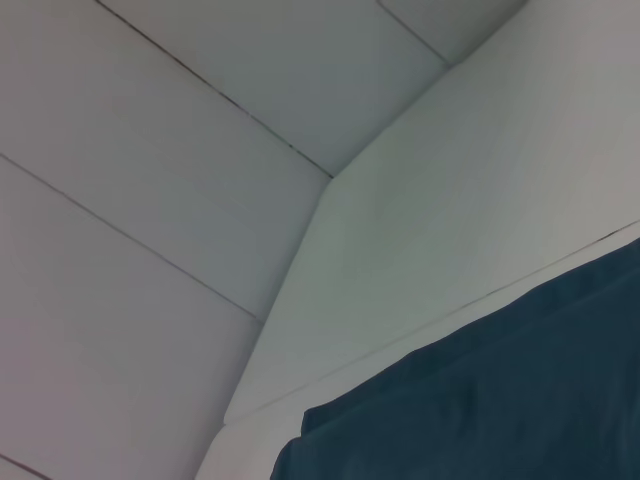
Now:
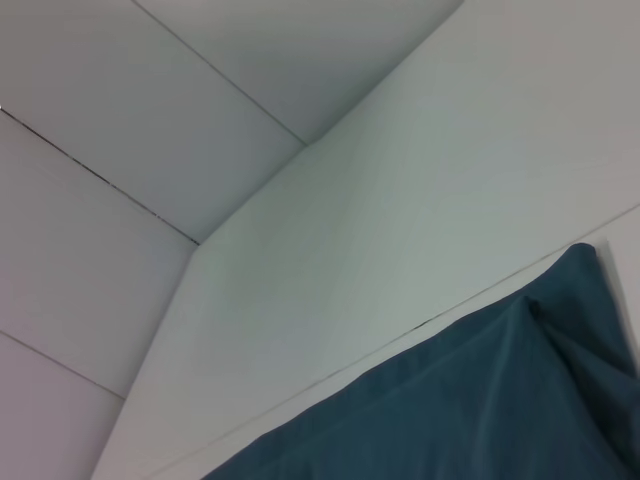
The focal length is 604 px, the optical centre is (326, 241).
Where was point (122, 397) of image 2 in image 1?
[260, 321]
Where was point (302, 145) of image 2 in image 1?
[446, 67]
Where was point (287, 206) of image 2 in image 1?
[430, 130]
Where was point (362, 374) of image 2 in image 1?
[532, 289]
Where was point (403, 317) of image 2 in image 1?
[583, 228]
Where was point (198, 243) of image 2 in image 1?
[332, 176]
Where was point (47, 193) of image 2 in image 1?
[192, 122]
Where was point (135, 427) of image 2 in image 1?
[276, 346]
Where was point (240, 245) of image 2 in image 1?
[377, 174]
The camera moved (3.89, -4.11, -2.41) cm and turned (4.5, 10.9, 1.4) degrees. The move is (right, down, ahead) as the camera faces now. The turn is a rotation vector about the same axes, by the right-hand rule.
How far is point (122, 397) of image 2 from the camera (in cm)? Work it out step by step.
In image 1: (260, 321)
Lens distortion: small
Without the rotation = (260, 321) rotated by (-4.5, -10.9, -1.4) degrees = (141, 377)
Disparity in y = 377 - 397 = -20 px
Pixels from centre = 377 - 241 = 136 px
Depth = (focal length · move down - pixels from centre · move ahead) / disparity = (604 · (-4.11) - 136 · (-2.41)) / (-20) = (-2482.44 - (-327.76)) / (-20) = -2154.68 / (-20) = 107.7 cm
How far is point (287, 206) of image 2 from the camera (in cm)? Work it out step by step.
In image 1: (430, 130)
Lens distortion: small
Without the rotation = (430, 130) rotated by (-4.5, -10.9, -1.4) degrees = (311, 179)
Disparity in y = 179 - 206 = -27 px
Pixels from centre = 179 - 241 = -62 px
Depth = (focal length · move down - pixels from centre · move ahead) / disparity = (604 · (-4.11) - (-62) · (-2.41)) / (-27) = (-2482.44 - 149.42) / (-27) = -2631.86 / (-27) = 97.5 cm
